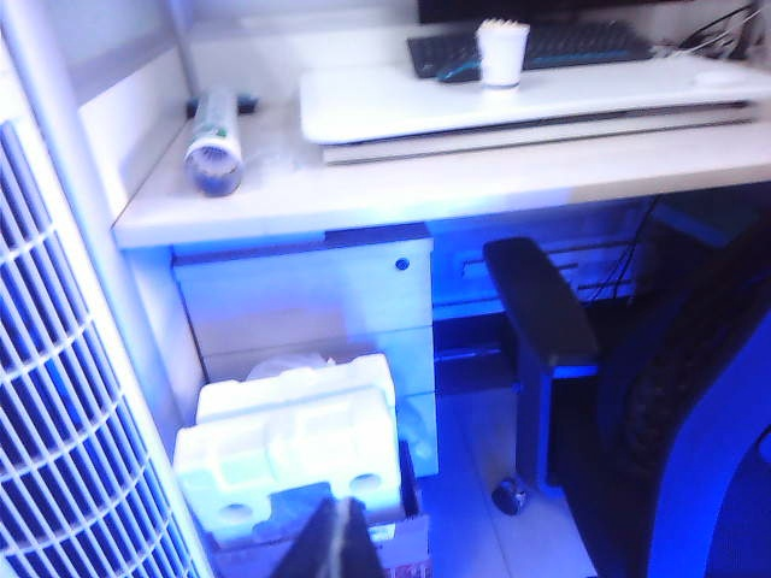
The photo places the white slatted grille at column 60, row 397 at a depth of 35.1cm.
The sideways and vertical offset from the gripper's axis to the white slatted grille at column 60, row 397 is 20.7cm left and 15.1cm down.
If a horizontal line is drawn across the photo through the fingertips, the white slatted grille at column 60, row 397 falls above it.
